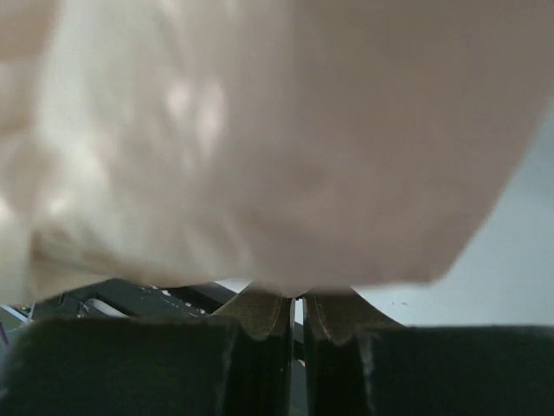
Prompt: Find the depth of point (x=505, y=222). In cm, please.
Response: roughly 27.0cm

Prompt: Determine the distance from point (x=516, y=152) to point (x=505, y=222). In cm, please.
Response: roughly 5.2cm

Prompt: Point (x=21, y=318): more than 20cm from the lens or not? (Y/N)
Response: Y

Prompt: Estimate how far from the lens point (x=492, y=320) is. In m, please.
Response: roughly 0.273m

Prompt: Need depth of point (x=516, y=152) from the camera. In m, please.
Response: roughly 0.262m

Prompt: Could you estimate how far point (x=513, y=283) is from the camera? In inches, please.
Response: roughly 10.5in

